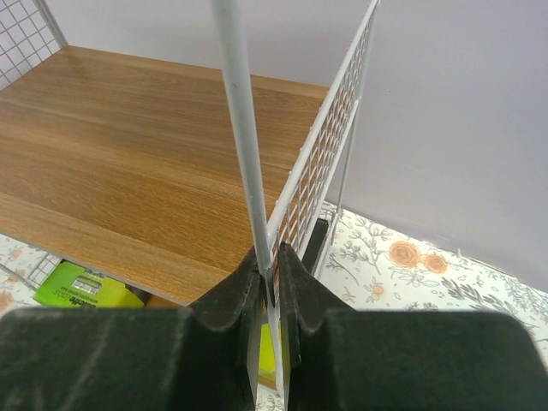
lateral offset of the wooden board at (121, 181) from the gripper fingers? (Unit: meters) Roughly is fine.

0.10 m left

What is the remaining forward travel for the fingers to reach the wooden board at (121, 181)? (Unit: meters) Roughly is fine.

0.07 m

